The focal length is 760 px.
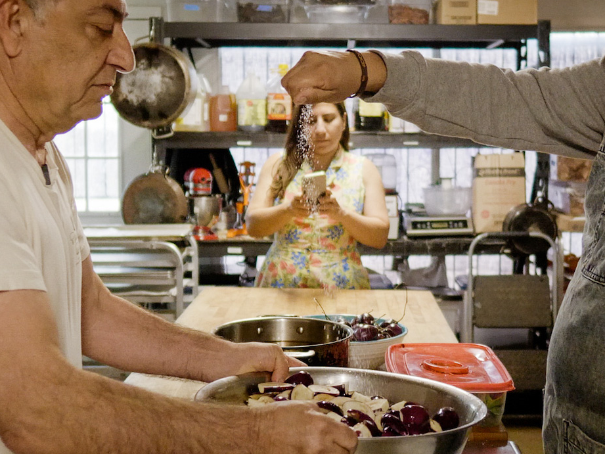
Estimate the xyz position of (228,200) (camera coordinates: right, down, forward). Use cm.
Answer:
(-51, -19, 539)

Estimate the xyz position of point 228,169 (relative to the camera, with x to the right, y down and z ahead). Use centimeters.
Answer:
(-52, -41, 544)

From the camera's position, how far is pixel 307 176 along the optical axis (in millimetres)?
3141

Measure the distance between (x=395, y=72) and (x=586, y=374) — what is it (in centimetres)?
72

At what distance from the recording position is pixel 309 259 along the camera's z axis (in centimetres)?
343

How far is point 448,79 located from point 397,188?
417 cm

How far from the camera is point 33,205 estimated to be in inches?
45.9

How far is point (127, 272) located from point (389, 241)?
1626 mm

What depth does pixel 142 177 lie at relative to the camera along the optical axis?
506 centimetres

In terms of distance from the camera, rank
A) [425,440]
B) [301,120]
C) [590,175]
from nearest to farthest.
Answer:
[425,440]
[590,175]
[301,120]

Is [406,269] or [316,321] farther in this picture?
[406,269]

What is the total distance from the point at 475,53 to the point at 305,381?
15.8 ft

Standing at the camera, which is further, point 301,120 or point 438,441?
point 301,120

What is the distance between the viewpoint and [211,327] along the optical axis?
2624 mm

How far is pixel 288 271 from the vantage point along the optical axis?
3448mm

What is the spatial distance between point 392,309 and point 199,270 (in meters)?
2.81

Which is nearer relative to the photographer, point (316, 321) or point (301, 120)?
point (316, 321)

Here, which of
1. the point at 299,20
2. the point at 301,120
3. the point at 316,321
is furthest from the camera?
the point at 299,20

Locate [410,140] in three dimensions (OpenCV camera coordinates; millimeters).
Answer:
(738, -589, 5075)

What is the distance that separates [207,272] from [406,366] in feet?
13.4

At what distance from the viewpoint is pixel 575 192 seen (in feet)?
16.9

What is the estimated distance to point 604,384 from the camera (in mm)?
1336

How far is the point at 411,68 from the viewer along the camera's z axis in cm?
160
